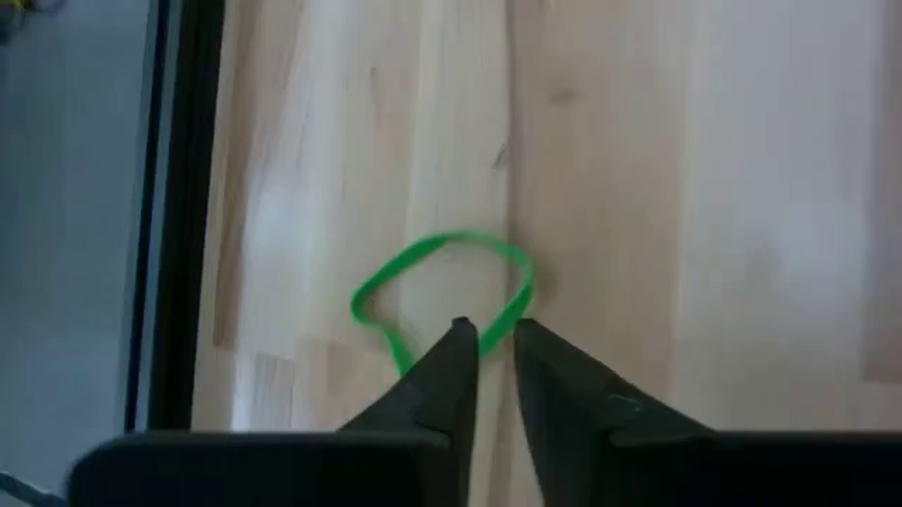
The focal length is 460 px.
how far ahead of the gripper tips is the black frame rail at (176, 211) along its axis 3.2 in
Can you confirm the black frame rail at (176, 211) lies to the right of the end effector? no
